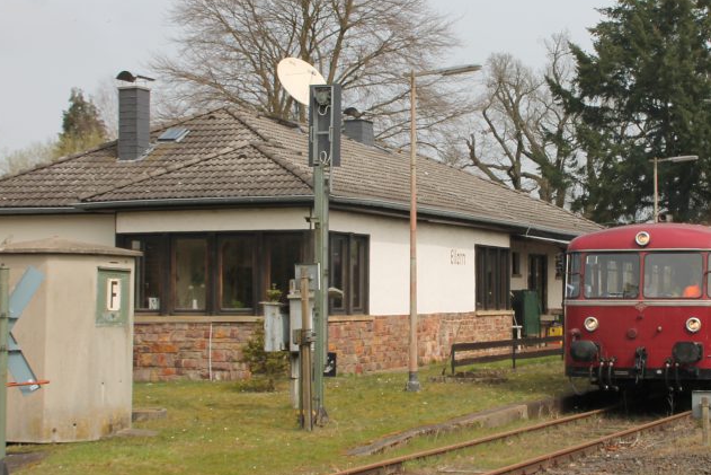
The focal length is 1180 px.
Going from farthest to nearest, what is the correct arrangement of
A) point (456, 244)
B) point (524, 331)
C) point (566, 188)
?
point (566, 188), point (524, 331), point (456, 244)

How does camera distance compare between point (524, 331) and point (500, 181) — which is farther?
point (500, 181)

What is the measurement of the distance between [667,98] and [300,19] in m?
15.6

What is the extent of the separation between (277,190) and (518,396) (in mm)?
6295

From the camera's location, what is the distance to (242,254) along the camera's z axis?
23.2 metres

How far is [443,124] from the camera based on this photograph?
150 ft

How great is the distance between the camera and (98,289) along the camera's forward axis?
14.4 m

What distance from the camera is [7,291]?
1079 cm

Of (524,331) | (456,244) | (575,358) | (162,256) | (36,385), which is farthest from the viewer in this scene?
(524,331)

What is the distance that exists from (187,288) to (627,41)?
99.8ft

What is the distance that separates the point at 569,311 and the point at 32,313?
28.5 feet

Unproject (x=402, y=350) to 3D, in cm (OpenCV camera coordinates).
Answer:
(103, 244, 2568)

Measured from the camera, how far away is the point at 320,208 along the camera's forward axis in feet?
51.7

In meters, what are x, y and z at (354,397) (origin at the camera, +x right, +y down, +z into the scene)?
(-0.01, 2.53, 18.86)

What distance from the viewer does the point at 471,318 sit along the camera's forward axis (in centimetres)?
2858

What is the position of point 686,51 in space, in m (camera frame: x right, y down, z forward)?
(13.25, -7.45, 46.58)

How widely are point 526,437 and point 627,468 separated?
2.95 metres

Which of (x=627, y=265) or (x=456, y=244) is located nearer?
(x=627, y=265)

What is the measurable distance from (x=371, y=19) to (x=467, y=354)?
1819cm

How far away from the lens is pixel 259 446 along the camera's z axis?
1397 cm

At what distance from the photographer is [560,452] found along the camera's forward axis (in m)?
13.3

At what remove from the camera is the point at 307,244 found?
2261 cm
